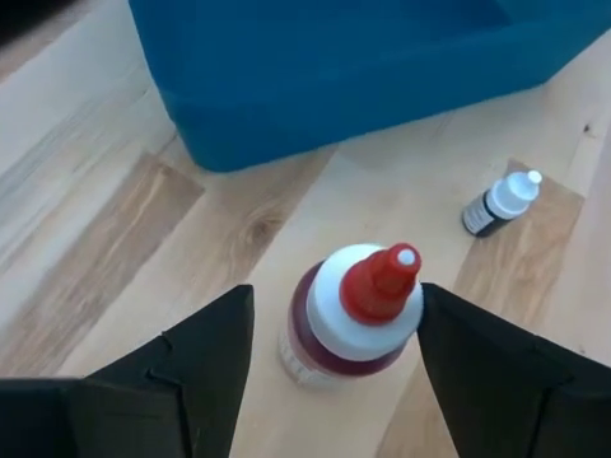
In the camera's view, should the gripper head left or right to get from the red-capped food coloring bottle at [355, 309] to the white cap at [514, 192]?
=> right
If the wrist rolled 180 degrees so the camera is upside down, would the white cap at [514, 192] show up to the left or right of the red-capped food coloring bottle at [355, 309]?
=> left
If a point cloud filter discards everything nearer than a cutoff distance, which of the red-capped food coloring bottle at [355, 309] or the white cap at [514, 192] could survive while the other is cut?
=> the white cap
